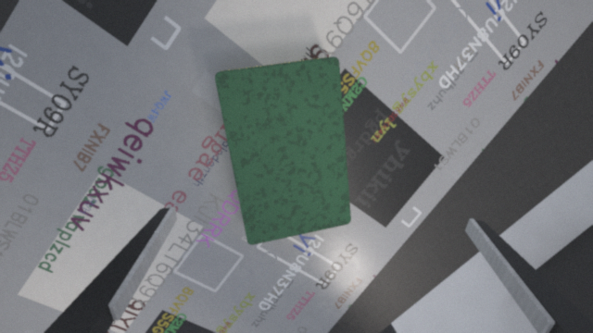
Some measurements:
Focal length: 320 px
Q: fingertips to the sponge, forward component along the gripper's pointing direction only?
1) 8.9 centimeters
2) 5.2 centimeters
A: 1) 8.9 centimeters
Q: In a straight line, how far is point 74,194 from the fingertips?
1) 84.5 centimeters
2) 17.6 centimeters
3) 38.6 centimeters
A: 2) 17.6 centimeters
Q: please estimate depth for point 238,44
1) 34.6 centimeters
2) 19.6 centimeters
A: 2) 19.6 centimeters
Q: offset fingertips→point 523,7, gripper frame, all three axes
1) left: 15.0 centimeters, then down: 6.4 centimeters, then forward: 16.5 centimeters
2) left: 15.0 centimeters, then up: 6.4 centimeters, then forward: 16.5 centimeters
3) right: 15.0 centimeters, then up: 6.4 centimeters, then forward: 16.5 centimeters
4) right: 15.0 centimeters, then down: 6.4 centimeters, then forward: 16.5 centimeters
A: 3) right: 15.0 centimeters, then up: 6.4 centimeters, then forward: 16.5 centimeters
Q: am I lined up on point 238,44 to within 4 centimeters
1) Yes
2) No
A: 2) No
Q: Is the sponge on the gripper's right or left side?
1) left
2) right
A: 1) left
